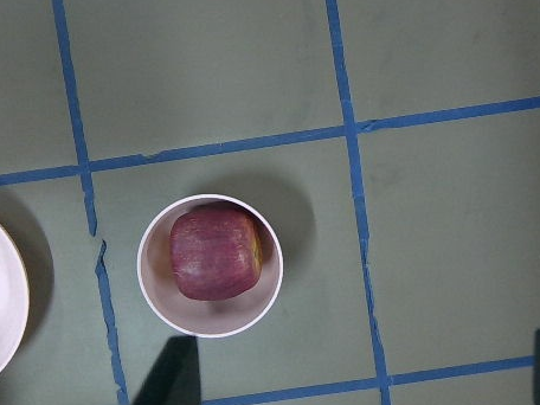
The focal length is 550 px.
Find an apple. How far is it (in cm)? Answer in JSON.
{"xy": [216, 251], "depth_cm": 45.8}
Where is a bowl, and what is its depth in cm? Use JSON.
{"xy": [223, 317], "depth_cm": 48.7}
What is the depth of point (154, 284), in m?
0.484
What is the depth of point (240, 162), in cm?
50.5
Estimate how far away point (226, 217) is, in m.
0.469
